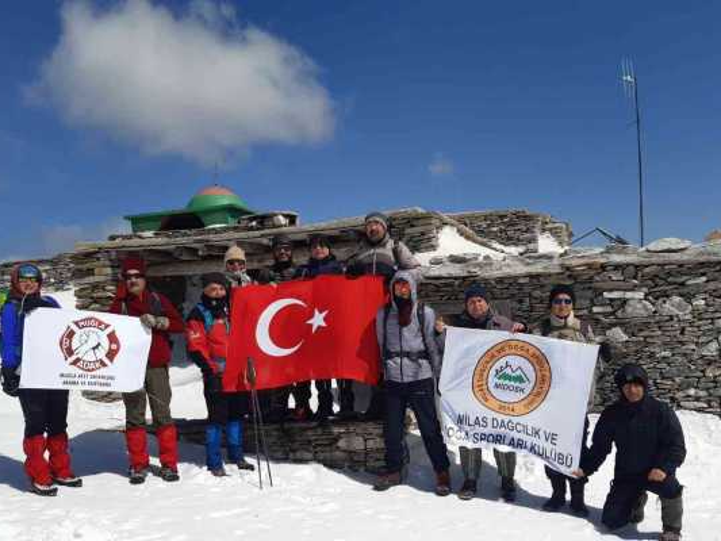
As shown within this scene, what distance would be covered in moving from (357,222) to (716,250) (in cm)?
569

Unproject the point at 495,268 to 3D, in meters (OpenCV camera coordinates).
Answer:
(2.08, -0.03, 8.10)

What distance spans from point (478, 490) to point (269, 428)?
2.44 metres

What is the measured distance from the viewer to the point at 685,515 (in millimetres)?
5017

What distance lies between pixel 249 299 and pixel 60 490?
248cm

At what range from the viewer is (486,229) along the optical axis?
53.4 feet

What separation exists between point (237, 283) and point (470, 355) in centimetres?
281

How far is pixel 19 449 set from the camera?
244 inches

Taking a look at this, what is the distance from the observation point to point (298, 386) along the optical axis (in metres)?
6.67

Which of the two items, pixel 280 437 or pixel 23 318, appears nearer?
pixel 23 318

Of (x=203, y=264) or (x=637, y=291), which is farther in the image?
(x=203, y=264)

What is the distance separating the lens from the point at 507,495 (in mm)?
5129

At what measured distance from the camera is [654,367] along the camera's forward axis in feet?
24.3

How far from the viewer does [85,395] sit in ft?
36.0

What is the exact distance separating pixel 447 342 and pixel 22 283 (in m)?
3.98

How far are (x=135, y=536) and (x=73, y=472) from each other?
6.43 feet

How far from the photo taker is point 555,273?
25.4 ft

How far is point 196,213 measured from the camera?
71.9 ft

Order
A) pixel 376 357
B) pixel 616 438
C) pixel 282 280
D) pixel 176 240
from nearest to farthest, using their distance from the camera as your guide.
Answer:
pixel 616 438 < pixel 376 357 < pixel 282 280 < pixel 176 240

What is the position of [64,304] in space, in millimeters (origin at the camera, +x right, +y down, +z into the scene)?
(-10134, 1183, 18830)

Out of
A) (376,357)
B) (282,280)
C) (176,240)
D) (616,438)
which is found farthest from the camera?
(176,240)

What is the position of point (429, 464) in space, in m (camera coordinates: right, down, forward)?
(0.78, 2.20, 6.02)
